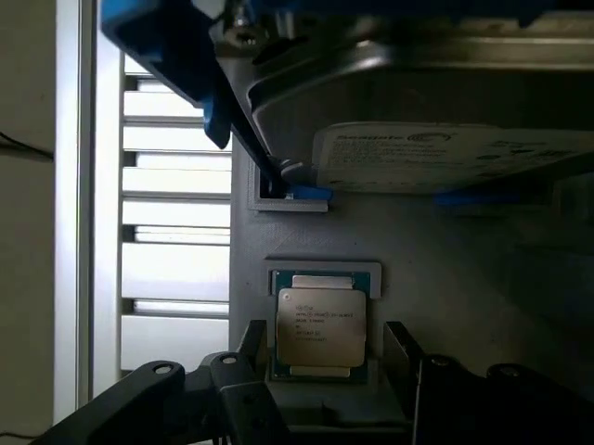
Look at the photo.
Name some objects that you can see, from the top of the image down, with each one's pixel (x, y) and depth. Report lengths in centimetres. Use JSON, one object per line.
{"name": "blue plastic bracket", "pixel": [171, 39], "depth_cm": 3.9}
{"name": "silver hard drive", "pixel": [377, 104], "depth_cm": 5.1}
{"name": "silver computer processor", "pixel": [318, 327], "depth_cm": 16.9}

